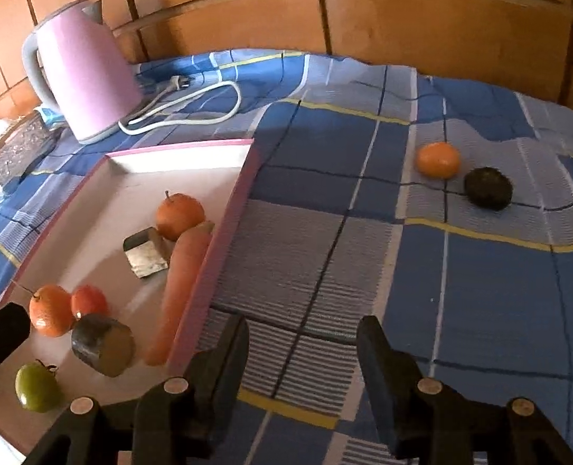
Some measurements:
- Which is closest to the camera between the dark avocado at [488, 188] and the spot at [546, 89]?
- the dark avocado at [488, 188]
- am i right that the pink-rimmed tray at [224, 233] is further from camera than the spot at [167, 147]
- no
- How far does the camera sit from the spot at [81, 77]? Roughly is fine.
- 39 centimeters
